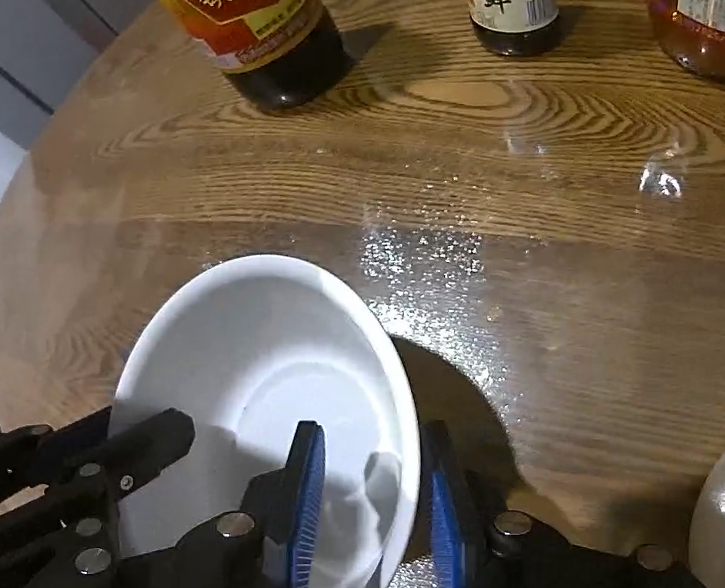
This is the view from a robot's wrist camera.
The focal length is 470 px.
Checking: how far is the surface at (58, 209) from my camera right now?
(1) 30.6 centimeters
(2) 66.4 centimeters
(1) 30.6 centimeters
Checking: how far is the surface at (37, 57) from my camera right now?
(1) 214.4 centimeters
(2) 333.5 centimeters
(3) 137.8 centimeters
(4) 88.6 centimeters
(4) 88.6 centimeters
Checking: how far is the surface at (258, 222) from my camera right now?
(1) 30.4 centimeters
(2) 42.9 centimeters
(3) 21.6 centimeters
(3) 21.6 centimeters
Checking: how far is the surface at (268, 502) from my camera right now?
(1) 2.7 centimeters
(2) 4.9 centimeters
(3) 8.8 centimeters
(3) 8.8 centimeters
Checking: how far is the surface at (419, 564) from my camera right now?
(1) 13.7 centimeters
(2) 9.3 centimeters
(1) 13.7 centimeters
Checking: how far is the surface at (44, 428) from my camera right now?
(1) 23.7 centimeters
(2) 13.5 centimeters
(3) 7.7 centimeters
(2) 13.5 centimeters
